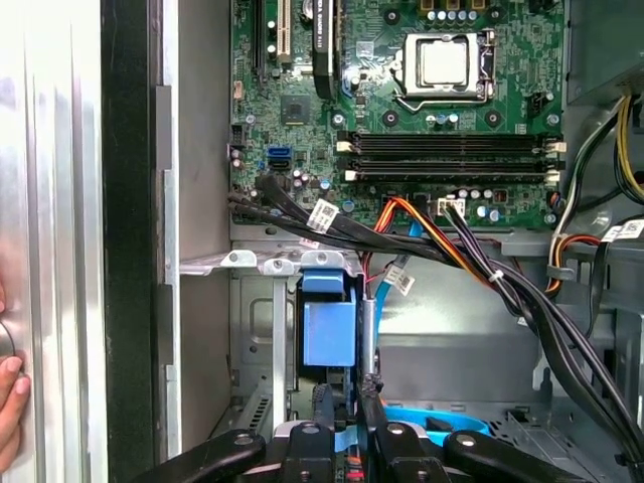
Work out how far the disk seen at (330, 324) is from the camera's viewpoint.
(a) 9.4 cm (b) 48.1 cm (c) 16.2 cm (d) 27.9 cm
-> c
Hey, which is nearer the camera, pixel (584, 210) or pixel (339, 224)?
(a) pixel (339, 224) (b) pixel (584, 210)
-> a
what is the distance from camera to pixel (320, 188) minus the distance to pixel (113, 387)
(a) 22.5 cm (b) 14.6 cm
-> b
Depth check: is pixel (299, 463) in front of pixel (89, 181) from the camera's point of view?
(a) No (b) Yes
-> b
What's the as-the-crow-flies distance from the disk seen at (330, 324) to pixel (89, 181)?
(a) 27.0 cm (b) 8.9 cm (c) 15.5 cm (d) 47.1 cm
-> a
Work out how far pixel (522, 266) is from pixel (339, 224).
(a) 10.8 cm (b) 7.0 cm (c) 16.5 cm (d) 4.6 cm
-> c
